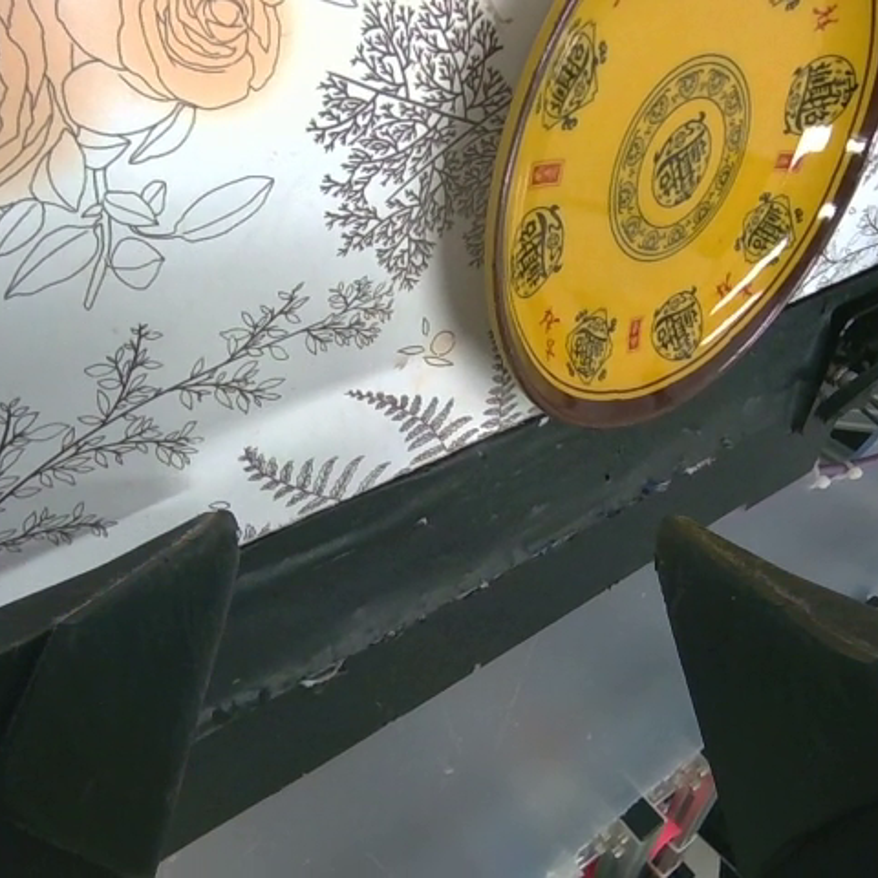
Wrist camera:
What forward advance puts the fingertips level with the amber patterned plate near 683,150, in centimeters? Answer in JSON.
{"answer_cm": 10.4}

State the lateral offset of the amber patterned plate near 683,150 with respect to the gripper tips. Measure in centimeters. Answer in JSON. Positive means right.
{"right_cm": 6.3}

